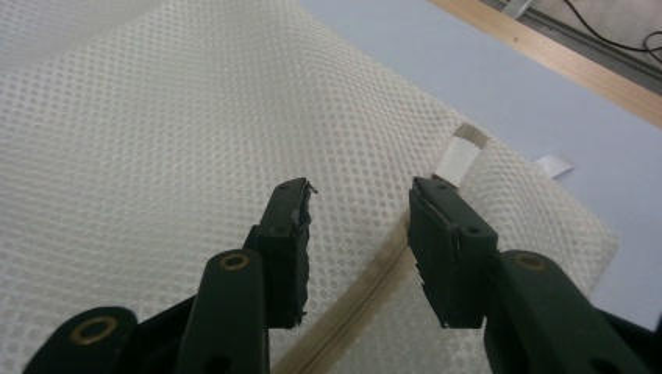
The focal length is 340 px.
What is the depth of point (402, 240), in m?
0.130
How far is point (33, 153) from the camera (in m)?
0.132
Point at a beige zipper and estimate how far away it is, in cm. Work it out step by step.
Position in the image: (311, 357)
Edges: (344, 295), (371, 318)
Size in pixels = sqrt((371 - 344)**2 + (318 - 295)**2) = 35 px
True size ~ 1.2 cm
Depth = focal length * true size / size in pixels = 340 * 1.2 / 35 = 11.7 cm
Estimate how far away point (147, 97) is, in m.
0.151
